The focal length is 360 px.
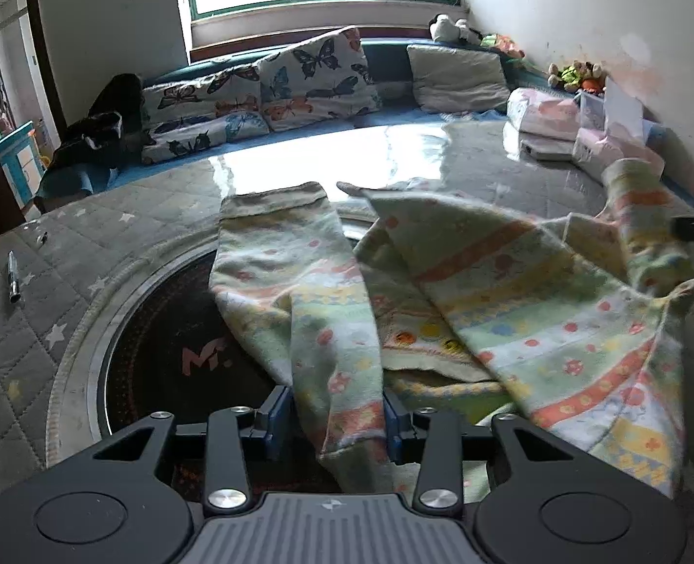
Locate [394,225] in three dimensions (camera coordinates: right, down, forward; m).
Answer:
(0.033, -0.040, 0.249)

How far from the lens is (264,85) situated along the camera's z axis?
5.087 feet

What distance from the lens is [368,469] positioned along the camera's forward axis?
0.129m

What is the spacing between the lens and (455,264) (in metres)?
0.244

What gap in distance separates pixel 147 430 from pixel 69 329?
0.227m

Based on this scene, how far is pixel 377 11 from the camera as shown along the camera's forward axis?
212.2 centimetres

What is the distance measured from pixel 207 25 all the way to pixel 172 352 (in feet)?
8.430

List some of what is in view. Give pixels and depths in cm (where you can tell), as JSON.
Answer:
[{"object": "pen", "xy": [13, 276]}, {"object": "pale patterned garment", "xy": [502, 276], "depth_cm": 23.2}, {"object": "quilted table", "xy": [14, 354]}]

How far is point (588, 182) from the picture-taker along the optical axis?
38.2cm

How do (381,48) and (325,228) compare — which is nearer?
(325,228)

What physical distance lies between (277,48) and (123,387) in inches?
79.79

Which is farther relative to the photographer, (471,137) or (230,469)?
(471,137)

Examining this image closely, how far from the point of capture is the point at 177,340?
0.223m

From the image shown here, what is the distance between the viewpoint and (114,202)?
39.6 centimetres

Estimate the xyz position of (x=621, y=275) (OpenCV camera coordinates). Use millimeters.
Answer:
(217, -10, 227)

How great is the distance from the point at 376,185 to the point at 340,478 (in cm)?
29.3

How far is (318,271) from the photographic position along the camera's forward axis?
229 mm

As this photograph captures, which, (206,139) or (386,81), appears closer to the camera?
(206,139)
